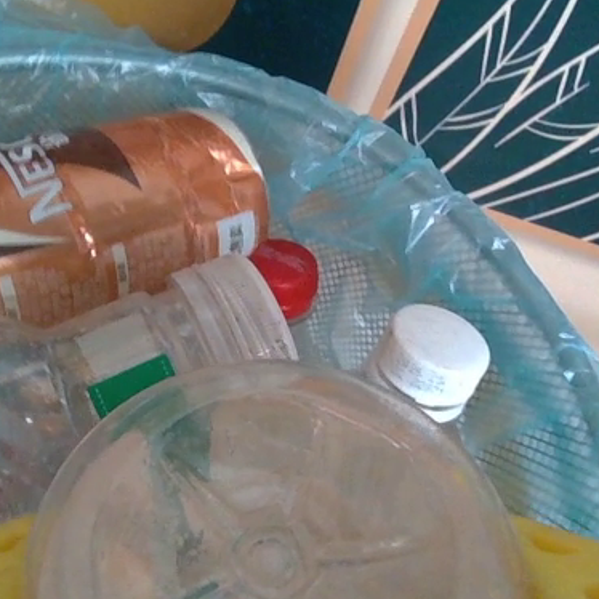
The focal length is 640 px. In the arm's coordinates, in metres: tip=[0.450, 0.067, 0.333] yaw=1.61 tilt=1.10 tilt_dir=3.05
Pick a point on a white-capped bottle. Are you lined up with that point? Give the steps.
White-capped bottle: at (430, 359)
Spot straight below the gripper: (267, 546)
Gap right in the picture ~ 0.056 m
Gap up in the picture ~ 0.063 m
Picture right, in the arm's axes = (cos(yaw), sin(yaw)) = (cos(1.61), sin(1.61)) = (-0.039, 0.999)
Picture up, in the arm's axes = (-sin(yaw), cos(yaw)) = (-0.999, -0.039)
Move = gap right * picture right + gap up * picture up = 0.056 * (-0.039, 0.999) + 0.063 * (-0.999, -0.039) = (-0.065, 0.053) m
New position = tip + move = (0.450, 0.067) + (-0.065, 0.053) = (0.385, 0.120) m
Distance to move = sqrt((-0.065)**2 + 0.053**2) = 0.084 m
Lined up (within 0.02 m)? 0.084 >= 0.02, so no
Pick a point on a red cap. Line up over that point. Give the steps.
Red cap: at (287, 265)
Spot straight below the gripper: (267, 546)
Gap right in the picture ~ 0.024 m
Gap up in the picture ~ 0.113 m
Picture right, in the arm's axes = (cos(yaw), sin(yaw)) = (cos(1.61), sin(1.61)) = (-0.039, 0.999)
Picture up, in the arm's axes = (-sin(yaw), cos(yaw)) = (-0.999, -0.039)
Move = gap right * picture right + gap up * picture up = 0.024 * (-0.039, 0.999) + 0.113 * (-0.999, -0.039) = (-0.114, 0.020) m
New position = tip + move = (0.450, 0.067) + (-0.114, 0.020) = (0.336, 0.087) m
Distance to move = sqrt((-0.114)**2 + 0.020**2) = 0.116 m
Lined up already (within 0.02 m)? 0.116 >= 0.02, so no
